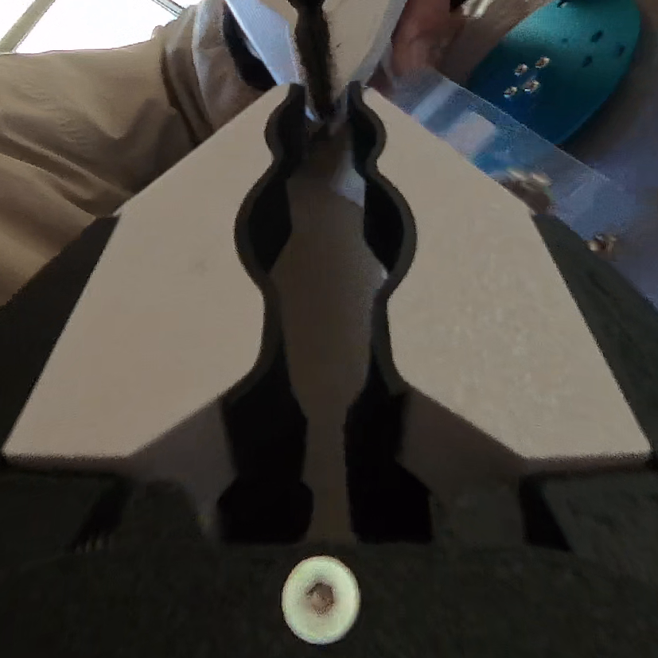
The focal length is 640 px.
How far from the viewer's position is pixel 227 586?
5.7 centimetres

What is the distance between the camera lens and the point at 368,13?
0.491ft

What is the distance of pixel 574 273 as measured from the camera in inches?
3.37

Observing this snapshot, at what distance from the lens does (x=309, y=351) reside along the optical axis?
0.270 meters

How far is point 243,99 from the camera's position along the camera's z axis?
33.2 centimetres

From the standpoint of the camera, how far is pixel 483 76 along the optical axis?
0.741 feet

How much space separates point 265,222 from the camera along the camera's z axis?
0.327ft

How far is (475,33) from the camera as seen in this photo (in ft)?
0.820

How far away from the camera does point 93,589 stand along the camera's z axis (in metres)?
0.058
